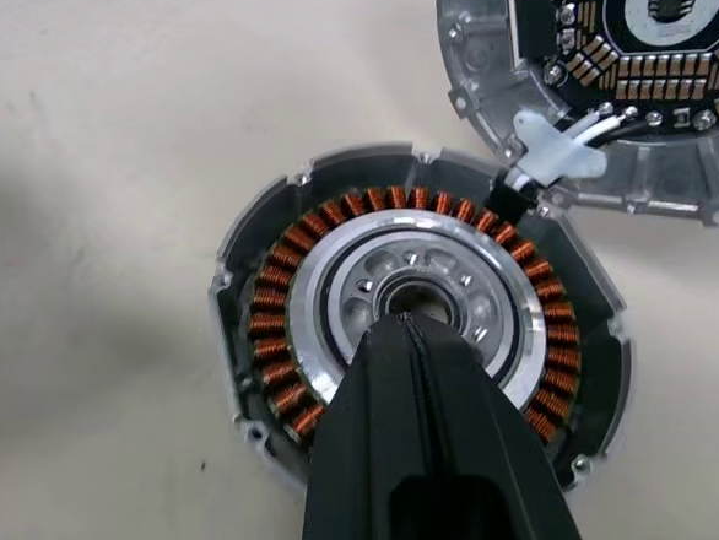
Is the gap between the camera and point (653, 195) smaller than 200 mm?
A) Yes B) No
A
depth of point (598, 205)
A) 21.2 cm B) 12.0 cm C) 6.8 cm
B
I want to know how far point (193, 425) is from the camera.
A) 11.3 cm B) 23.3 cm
A
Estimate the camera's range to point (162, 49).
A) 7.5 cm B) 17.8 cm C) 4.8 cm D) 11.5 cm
B
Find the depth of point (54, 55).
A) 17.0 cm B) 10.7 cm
A
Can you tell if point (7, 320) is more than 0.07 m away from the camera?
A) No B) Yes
B
